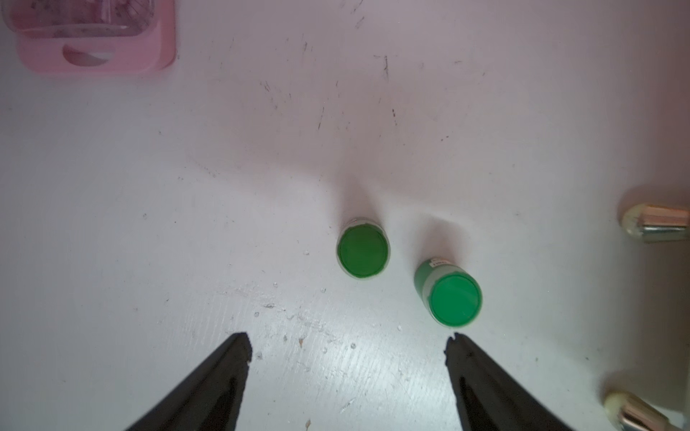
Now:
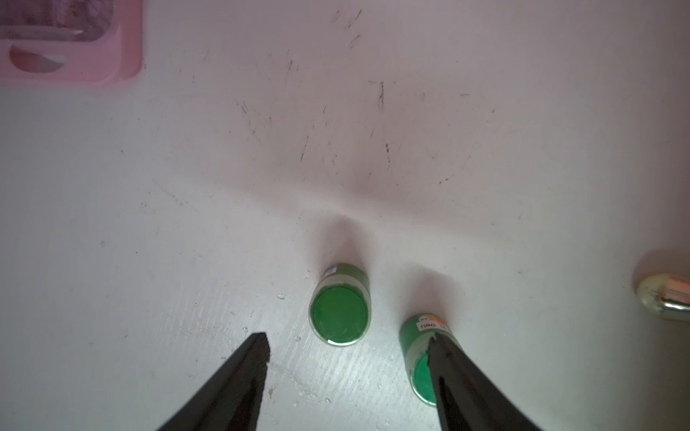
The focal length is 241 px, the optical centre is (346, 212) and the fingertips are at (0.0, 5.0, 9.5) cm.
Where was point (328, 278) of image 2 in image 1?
[350, 224]
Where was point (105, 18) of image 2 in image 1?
[143, 18]
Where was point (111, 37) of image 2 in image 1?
[151, 31]
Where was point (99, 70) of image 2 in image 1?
[140, 61]
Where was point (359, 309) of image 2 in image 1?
[380, 246]
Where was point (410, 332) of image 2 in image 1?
[424, 271]
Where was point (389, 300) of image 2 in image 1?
[403, 248]
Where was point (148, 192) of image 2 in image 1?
[184, 167]
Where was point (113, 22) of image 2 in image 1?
[152, 19]
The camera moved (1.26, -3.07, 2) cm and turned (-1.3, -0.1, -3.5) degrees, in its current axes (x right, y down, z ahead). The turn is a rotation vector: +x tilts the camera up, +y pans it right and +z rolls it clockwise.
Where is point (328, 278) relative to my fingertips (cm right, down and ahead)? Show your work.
Same point in image 1: (350, 224)
Lens distortion: small
Without the rotation = (350, 224) rotated by (1.3, 0.1, 3.5) degrees = (350, 219)
Shift in y = 219 - 278 = -59 px
Pixels from centre = 219 - 212 = 7 px
Depth = (focal length * move down - pixels from centre * move ahead) / shift = (241 * (-3.07) - 7 * 2) / (-59) = (-739.87 - 14) / (-59) = -753.87 / (-59) = 12.8 cm
Right of the camera ≈ -1.0 cm
Down from the camera ≈ 3.3 cm
Offset = (right, down, depth) - fingertips = (-1.0, 3.3, 12.8) - (0.0, 5.0, 9.5) = (-1.0, -1.7, 3.3) cm
Would closing now pinch that exact spot? no
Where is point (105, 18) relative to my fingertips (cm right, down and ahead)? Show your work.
Same point in image 1: (143, 18)
Lens distortion: small
Without the rotation = (143, 18) rotated by (1.3, 0.1, 3.5) degrees = (152, -3)
Shift in x = 152 - 105 = 47 px
Pixels from centre = 152 - 346 = -194 px
Depth = (focal length * move right - pixels from centre * move ahead) / shift = (241 * 1.26 - (-194) * 2) / 47 = (303.66 - (-388)) / 47 = 691.66 / 47 = 14.7 cm
Right of the camera ≈ -14.8 cm
Down from the camera ≈ -11.1 cm
Offset = (right, down, depth) - fingertips = (-14.8, -11.1, 14.7) - (0.0, 5.0, 9.5) = (-14.8, -16.1, 5.2) cm
Would closing now pinch that exact spot? no
